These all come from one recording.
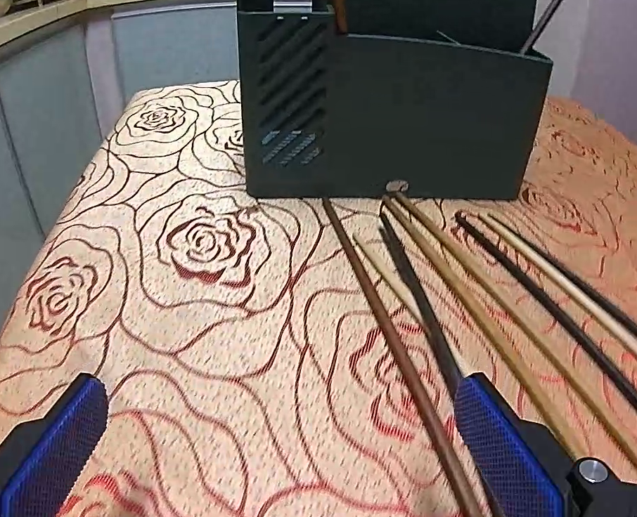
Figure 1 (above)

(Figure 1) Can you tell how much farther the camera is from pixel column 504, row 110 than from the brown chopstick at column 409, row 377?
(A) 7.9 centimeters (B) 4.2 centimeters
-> A
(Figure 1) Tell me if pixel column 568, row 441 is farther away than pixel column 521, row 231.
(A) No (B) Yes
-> A
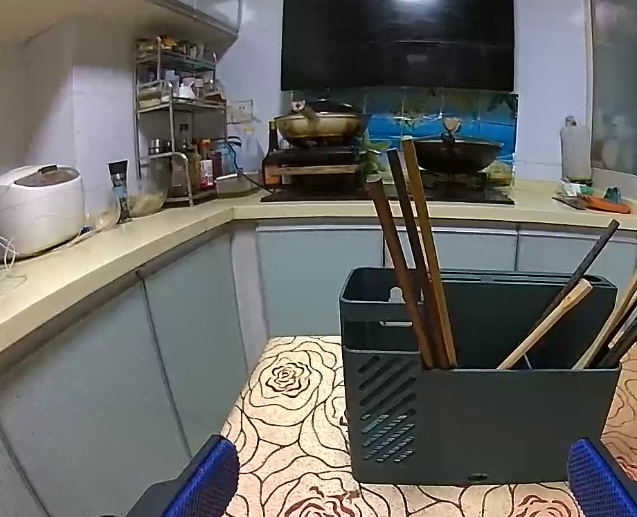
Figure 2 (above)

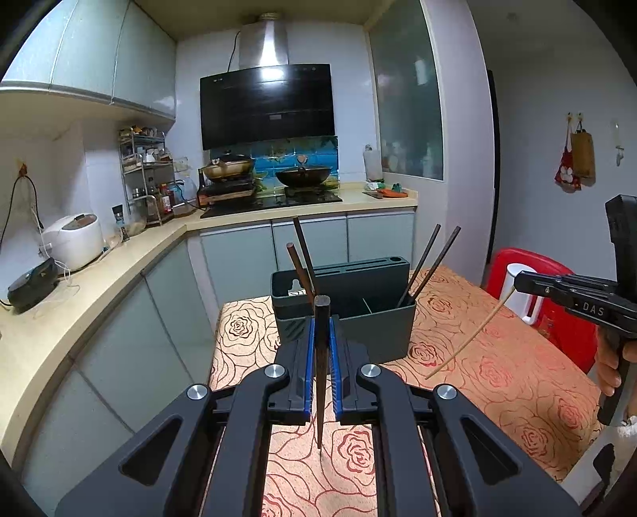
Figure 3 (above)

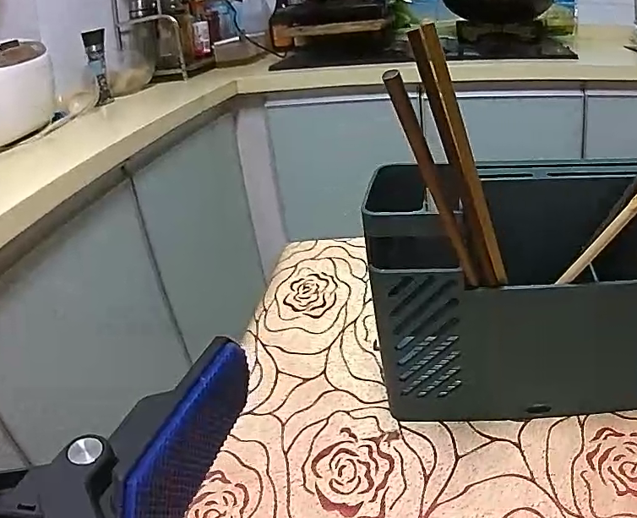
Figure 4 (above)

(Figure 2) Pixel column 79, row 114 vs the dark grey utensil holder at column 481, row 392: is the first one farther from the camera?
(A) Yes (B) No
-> A
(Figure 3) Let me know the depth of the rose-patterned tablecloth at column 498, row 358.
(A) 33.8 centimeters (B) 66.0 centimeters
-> A
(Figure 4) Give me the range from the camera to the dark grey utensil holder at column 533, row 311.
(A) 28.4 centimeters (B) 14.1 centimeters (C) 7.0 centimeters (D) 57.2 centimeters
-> A
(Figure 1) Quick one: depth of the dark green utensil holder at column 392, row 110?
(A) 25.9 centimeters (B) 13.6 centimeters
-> A
